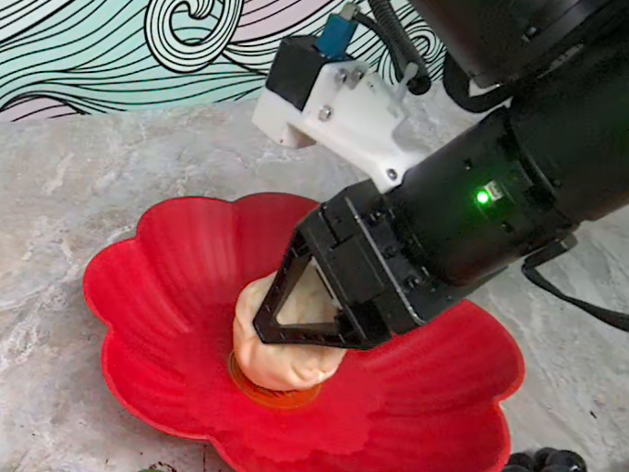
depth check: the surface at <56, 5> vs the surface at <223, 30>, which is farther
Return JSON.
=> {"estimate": "surface at <223, 30>"}
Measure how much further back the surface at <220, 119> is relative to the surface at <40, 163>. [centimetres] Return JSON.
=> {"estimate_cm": 15.6}
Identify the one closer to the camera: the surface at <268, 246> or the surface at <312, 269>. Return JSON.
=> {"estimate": "surface at <312, 269>"}
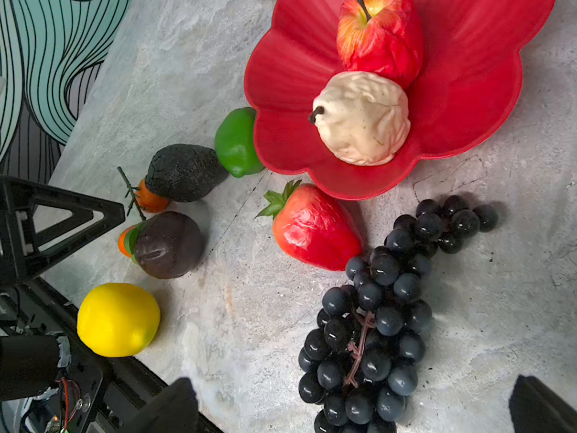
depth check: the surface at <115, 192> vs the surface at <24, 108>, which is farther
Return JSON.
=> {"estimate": "surface at <24, 108>"}
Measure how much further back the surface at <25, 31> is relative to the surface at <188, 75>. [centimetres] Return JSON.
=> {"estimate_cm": 13.9}
